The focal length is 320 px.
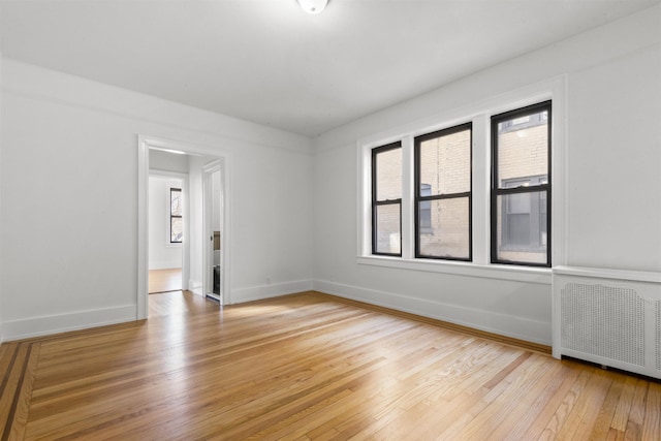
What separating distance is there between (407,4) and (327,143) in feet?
10.7

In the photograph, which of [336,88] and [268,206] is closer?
[336,88]

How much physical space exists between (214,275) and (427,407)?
4.44 meters

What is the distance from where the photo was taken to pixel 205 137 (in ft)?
15.1

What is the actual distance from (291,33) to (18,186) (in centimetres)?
320

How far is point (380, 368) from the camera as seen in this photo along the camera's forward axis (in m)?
2.58

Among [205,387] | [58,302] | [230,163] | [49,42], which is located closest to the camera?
[205,387]

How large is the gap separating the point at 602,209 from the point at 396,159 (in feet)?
8.43

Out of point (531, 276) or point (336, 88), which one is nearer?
point (531, 276)

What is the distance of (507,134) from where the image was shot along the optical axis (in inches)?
138

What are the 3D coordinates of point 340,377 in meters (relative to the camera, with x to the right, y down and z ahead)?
(0.08, 1.20, 2.42)

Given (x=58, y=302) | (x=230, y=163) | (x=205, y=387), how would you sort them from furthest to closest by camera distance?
1. (x=230, y=163)
2. (x=58, y=302)
3. (x=205, y=387)

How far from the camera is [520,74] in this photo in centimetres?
322

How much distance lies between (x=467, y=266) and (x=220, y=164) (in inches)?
150

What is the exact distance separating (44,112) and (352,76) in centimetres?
337

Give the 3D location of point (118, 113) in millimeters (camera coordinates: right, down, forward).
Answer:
(-2583, -1307, 3848)

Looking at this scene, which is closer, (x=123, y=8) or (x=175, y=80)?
(x=123, y=8)

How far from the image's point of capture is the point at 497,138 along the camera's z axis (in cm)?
359

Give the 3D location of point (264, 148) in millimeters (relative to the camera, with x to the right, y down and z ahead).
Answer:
(-1102, -1215, 5312)

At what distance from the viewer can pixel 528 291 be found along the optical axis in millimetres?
3141

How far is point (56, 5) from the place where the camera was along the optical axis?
8.01 ft

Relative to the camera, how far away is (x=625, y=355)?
2.39m

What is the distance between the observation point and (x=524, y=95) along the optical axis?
319 cm
